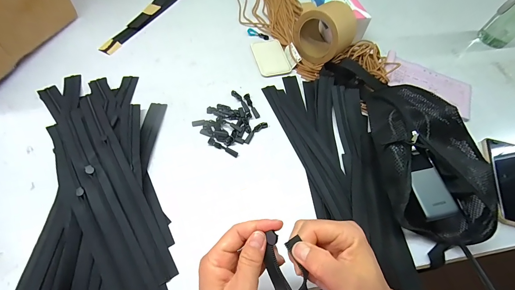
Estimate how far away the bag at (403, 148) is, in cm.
43.6
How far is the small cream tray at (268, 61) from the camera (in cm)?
55.1
